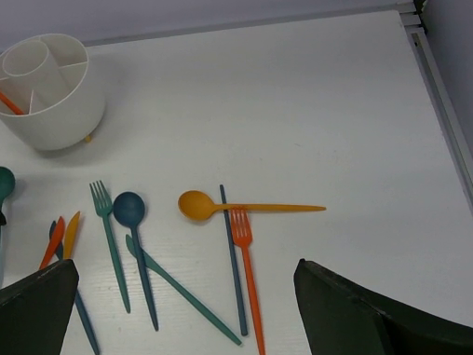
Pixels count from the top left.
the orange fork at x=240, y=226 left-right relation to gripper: right
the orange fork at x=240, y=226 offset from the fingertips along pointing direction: 7.8 inches
